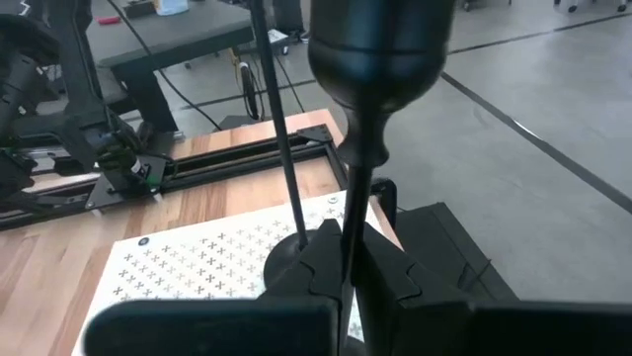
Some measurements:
### In this picture, how far from the camera is pixel column 72, row 251?
A. 0.932 metres
B. 0.482 metres
B. 0.482 metres

### In this picture, how far from the camera is the thin stem seen at column 353, row 212?
A. 0.160 metres
B. 0.086 metres
B. 0.086 metres

### In this picture, how far from the camera is pixel column 570, row 84?
A. 2.171 metres
B. 1.414 metres
A. 2.171 metres

### In this picture, how far from the camera is pixel column 435, row 143?
A. 1.885 metres
B. 0.652 metres
C. 3.206 metres
D. 1.109 metres
A. 1.885 metres

### In this picture, how far from the camera is pixel column 81, row 183?
A. 0.567 metres
B. 0.386 metres
A. 0.567 metres

### In this picture, how far from the camera is pixel column 476, row 94?
A. 8.851 metres
B. 3.544 metres
C. 2.243 metres
D. 5.601 metres
C. 2.243 metres

### From this vantage point, how far off is pixel column 247, row 244?
A. 0.469 metres
B. 0.252 metres
B. 0.252 metres

